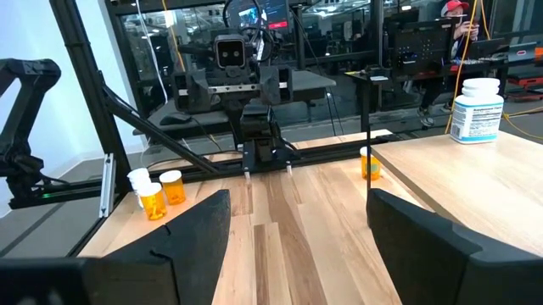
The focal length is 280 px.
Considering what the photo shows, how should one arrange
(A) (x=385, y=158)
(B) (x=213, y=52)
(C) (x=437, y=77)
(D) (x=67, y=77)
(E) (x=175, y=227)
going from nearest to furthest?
1. (E) (x=175, y=227)
2. (A) (x=385, y=158)
3. (B) (x=213, y=52)
4. (C) (x=437, y=77)
5. (D) (x=67, y=77)

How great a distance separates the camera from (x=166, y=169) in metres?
0.727

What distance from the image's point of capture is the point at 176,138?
97.5cm

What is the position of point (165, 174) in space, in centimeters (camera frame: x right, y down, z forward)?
(-24.5, 4.9, 59.8)

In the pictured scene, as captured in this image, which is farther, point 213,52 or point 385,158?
point 213,52

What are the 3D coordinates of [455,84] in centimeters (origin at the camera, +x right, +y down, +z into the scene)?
(148.4, -57.3, 227.9)

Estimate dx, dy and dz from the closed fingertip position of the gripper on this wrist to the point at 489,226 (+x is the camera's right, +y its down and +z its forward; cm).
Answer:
(16.3, 4.2, 11.4)

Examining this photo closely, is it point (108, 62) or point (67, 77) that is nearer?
point (67, 77)

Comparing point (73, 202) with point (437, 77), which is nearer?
point (73, 202)

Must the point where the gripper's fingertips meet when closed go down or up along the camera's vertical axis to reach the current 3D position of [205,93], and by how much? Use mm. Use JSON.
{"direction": "up", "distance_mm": 107}

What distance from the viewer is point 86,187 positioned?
682 millimetres

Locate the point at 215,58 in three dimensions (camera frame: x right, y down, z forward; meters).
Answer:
(-0.094, -0.143, 0.414)

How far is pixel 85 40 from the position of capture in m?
0.565

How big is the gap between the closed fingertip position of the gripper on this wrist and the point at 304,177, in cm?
53.3

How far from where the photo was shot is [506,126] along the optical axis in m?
2.677

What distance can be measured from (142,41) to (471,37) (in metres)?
3.392

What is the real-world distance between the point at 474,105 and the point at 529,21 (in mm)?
4313

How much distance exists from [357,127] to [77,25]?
9.583 feet

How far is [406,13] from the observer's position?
3229 millimetres

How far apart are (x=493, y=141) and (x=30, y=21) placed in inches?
143.27

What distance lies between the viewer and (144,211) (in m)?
0.580

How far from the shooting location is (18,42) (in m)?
2.485

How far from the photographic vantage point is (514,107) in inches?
125.34

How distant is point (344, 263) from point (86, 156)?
3.564 meters

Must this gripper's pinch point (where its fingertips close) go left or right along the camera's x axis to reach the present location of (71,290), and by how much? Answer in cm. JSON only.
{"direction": "left", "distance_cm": 3.7}

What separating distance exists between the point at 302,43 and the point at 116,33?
8.942 feet

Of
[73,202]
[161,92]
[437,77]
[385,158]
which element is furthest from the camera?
[161,92]
